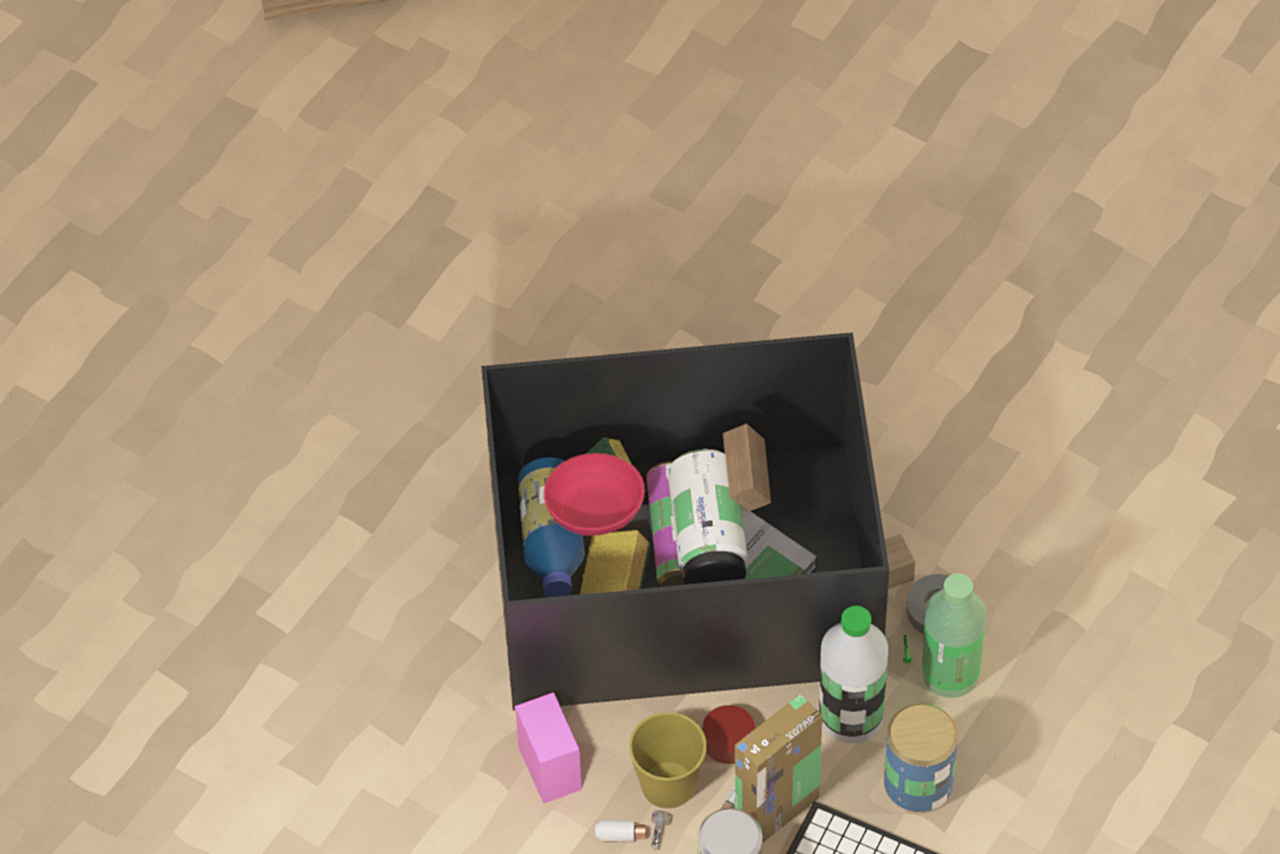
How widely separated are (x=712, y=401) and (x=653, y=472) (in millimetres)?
106

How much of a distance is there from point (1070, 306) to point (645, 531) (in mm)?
581

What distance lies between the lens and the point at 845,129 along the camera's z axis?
5011 mm

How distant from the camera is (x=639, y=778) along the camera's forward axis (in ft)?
14.72

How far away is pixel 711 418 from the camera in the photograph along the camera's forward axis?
15.394 feet

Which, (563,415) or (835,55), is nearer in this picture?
(563,415)

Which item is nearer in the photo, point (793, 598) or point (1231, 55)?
point (793, 598)

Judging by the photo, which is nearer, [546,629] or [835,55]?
[546,629]

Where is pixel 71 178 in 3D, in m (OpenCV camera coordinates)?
(-0.663, -0.290, 4.989)

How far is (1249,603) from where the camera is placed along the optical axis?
465.1 centimetres

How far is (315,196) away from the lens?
16.303 ft

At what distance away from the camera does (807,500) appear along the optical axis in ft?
15.51

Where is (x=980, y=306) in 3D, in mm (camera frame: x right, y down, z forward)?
(387, -137, 4870)

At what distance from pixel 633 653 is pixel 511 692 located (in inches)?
5.67

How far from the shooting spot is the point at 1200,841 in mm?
4493

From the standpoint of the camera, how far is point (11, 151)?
5.01 m

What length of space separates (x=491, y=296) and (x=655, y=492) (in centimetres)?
39.5
